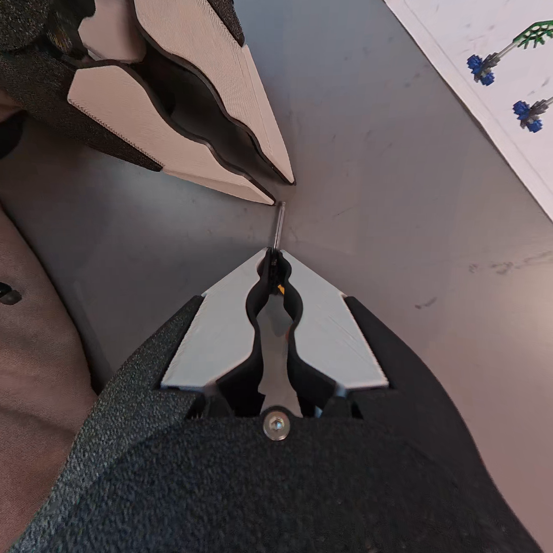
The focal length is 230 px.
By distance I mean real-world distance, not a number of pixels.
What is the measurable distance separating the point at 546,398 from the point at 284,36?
9.60 inches

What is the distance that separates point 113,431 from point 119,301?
18.9 centimetres

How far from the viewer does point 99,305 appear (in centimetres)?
22.0

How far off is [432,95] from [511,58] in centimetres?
3.2

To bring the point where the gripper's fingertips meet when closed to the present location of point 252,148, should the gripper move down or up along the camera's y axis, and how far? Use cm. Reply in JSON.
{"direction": "up", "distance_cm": 7.0}

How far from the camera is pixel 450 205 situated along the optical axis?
121mm

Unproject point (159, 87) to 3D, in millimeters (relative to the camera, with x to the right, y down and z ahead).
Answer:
(-72, -116, 142)

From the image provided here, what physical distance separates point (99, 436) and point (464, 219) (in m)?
0.166

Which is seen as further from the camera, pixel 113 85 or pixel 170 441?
pixel 113 85

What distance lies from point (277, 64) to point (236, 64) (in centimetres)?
5.9

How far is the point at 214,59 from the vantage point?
0.098m

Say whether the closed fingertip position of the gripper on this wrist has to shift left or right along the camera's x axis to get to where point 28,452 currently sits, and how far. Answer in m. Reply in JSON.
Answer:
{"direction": "left", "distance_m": 0.179}

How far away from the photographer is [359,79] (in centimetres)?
12.8

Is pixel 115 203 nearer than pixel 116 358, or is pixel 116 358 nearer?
pixel 115 203

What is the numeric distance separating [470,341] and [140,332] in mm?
240

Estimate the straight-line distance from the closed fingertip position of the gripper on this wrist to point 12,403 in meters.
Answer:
0.234

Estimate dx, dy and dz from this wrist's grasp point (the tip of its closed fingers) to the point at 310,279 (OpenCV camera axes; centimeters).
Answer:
(1.6, 1.6, -4.6)

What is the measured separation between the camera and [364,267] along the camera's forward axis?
139mm

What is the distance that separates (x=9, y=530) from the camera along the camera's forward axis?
146 millimetres

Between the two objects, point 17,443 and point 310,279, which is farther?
point 17,443

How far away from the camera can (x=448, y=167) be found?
0.120 meters

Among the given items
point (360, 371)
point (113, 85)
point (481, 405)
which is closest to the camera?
point (360, 371)

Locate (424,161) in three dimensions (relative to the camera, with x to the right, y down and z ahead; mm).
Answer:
(78, -61, 123)

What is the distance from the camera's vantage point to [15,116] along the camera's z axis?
0.219m

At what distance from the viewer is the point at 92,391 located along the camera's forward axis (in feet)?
0.728

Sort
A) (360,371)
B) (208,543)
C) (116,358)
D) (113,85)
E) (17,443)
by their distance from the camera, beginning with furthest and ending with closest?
(116,358), (17,443), (113,85), (360,371), (208,543)

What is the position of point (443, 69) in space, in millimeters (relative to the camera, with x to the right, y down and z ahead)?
(83, -103, 116)
